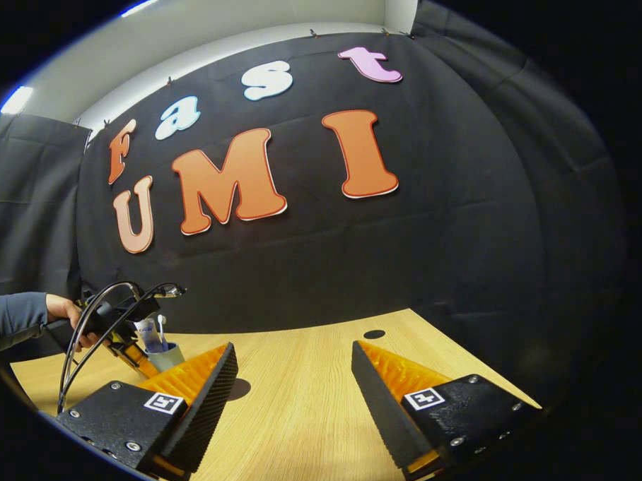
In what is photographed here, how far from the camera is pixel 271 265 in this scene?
61.5 cm

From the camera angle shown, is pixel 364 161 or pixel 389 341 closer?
pixel 389 341

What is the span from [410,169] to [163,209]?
79.1 centimetres

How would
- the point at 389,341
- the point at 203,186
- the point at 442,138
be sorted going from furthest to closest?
1. the point at 203,186
2. the point at 442,138
3. the point at 389,341

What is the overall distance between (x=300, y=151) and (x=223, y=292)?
0.53 meters

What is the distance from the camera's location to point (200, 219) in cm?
62.3

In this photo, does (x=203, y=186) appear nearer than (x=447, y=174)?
No

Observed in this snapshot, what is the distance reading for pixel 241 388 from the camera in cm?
30.0

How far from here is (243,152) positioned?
1.955 ft

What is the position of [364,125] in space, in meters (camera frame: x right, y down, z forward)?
(0.133, -0.367, 0.558)

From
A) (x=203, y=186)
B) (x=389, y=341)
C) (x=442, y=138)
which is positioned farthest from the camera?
(x=203, y=186)

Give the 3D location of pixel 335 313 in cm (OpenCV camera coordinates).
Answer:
(4.5, 23.1, 61.1)

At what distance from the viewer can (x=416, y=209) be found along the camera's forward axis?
56.3 cm

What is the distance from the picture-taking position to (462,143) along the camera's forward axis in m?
0.53

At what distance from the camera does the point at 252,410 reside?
232 millimetres

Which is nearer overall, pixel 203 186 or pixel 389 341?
pixel 389 341

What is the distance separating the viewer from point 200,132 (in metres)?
0.61

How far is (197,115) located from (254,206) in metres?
0.49

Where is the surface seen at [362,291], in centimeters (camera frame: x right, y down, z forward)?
(11.5, 15.5, 59.9)

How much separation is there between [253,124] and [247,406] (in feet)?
2.58

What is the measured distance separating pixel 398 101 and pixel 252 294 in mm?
810

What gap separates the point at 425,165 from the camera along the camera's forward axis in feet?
1.80

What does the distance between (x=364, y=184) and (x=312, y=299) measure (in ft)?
1.24
